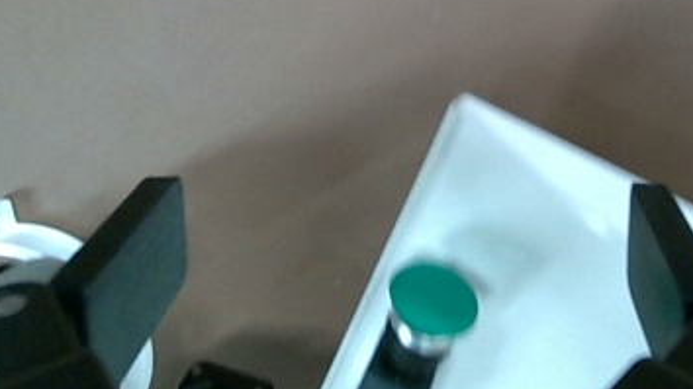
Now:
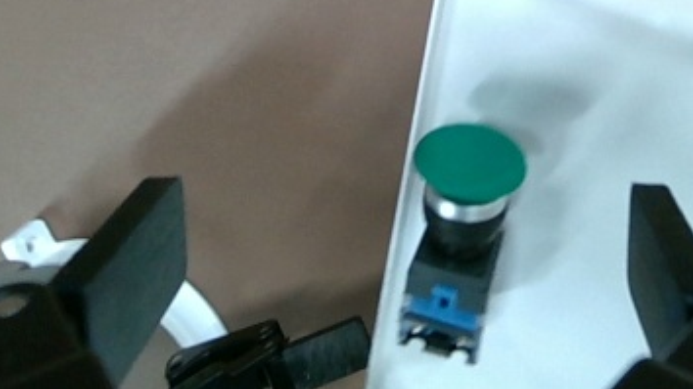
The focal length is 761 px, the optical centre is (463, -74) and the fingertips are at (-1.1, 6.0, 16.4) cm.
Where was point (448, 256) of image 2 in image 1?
[396, 371]
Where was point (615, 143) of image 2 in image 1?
[557, 299]
